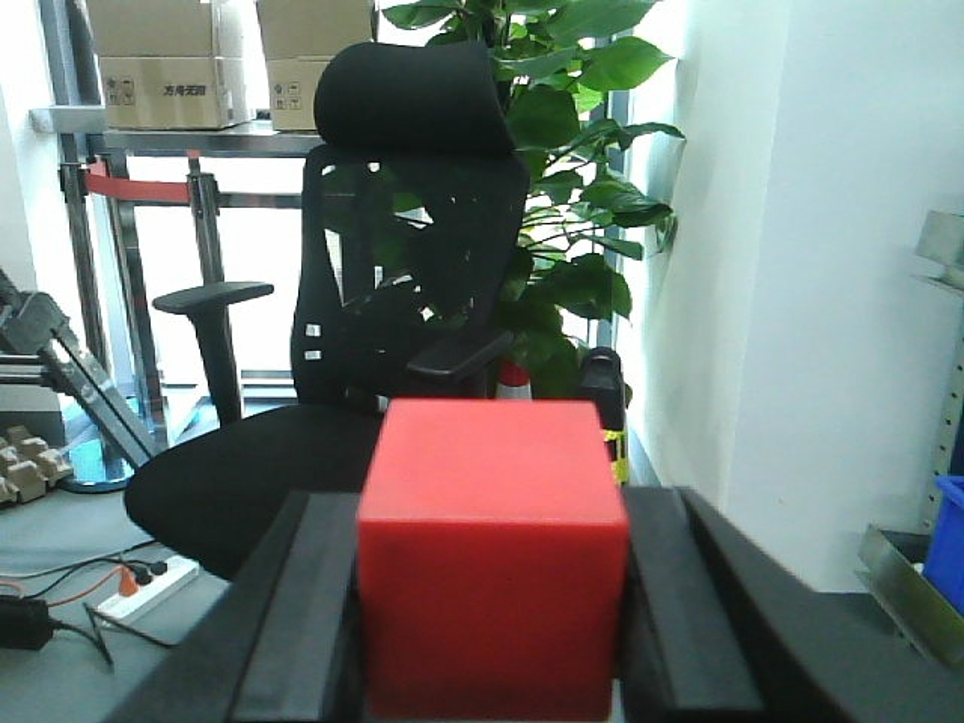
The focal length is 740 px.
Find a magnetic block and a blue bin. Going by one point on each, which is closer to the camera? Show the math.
Magnetic block: at (491, 558), depth ≈ 8.3 cm
Blue bin: at (951, 529), depth ≈ 113.1 cm
Compare the depths: 8.3 < 113.1
Closer: magnetic block
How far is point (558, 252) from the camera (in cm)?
169.1
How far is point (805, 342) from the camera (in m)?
1.283
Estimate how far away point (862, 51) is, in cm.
115.0
